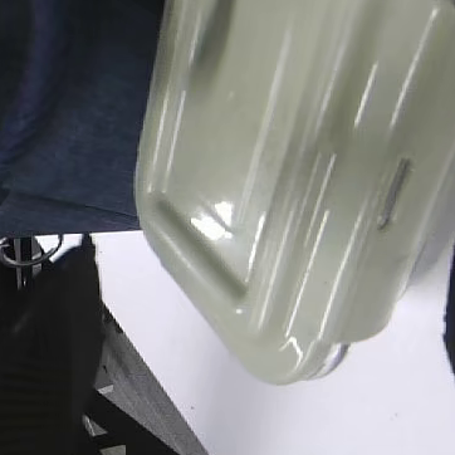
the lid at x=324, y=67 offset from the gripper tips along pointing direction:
2.9 cm
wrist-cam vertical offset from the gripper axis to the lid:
up: 3.4 cm
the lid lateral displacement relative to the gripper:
right: 1.2 cm
